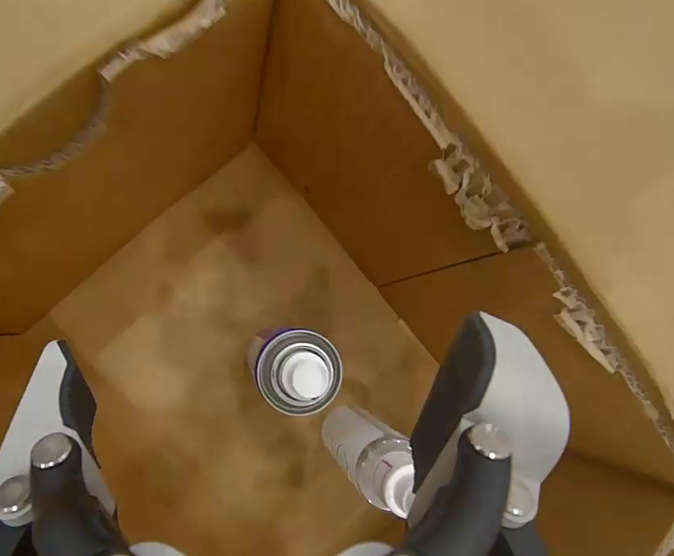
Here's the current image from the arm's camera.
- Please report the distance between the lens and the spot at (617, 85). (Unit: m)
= 0.174
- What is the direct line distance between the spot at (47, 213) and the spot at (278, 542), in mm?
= 265
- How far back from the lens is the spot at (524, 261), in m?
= 0.172
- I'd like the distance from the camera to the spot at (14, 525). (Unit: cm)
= 6.1
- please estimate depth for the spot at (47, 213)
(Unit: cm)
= 16.0
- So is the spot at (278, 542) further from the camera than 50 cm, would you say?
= No.
